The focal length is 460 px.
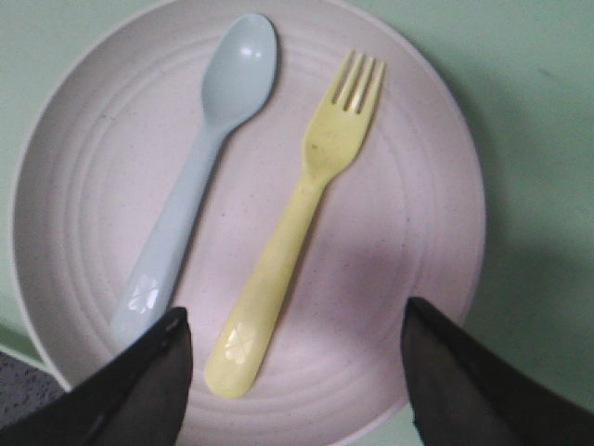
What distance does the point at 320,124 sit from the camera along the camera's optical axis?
208 mm

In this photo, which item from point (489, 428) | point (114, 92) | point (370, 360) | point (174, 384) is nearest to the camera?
point (489, 428)

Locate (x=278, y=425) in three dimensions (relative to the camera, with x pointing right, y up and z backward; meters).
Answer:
(-0.006, -0.087, -0.188)

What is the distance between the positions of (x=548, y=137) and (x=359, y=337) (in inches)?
4.72

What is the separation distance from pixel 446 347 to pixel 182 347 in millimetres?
56

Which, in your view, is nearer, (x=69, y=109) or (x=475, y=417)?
(x=475, y=417)

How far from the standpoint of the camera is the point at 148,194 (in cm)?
21.7

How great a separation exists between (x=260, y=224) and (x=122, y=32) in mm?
106

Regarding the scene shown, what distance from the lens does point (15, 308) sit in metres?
0.224

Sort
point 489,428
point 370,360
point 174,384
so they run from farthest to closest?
1. point 370,360
2. point 174,384
3. point 489,428

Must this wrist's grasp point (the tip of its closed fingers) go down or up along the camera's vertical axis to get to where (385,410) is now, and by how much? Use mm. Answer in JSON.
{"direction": "down", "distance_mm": 43}

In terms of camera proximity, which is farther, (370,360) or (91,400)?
(370,360)

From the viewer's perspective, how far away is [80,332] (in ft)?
0.656

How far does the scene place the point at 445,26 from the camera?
0.211 m

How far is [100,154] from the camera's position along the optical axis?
8.59 inches

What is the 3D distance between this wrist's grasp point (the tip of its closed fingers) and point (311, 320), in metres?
0.088

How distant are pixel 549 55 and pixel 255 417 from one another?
0.665 feet

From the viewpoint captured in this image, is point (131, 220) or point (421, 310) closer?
point (421, 310)

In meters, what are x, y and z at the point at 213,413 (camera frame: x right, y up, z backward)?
(-0.034, -0.085, -0.194)

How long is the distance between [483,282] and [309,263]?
0.248ft

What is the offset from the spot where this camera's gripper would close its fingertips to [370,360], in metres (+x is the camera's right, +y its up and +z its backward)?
(0.029, -0.030, -0.076)

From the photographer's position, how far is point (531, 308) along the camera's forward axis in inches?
7.72

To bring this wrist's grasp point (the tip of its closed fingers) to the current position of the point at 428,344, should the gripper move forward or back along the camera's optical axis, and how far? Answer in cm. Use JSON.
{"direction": "back", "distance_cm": 2.1}

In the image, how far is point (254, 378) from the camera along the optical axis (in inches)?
7.92

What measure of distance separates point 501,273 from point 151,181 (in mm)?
164

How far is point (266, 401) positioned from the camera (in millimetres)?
196

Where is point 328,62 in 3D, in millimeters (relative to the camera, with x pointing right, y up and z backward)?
(16, 69, -210)
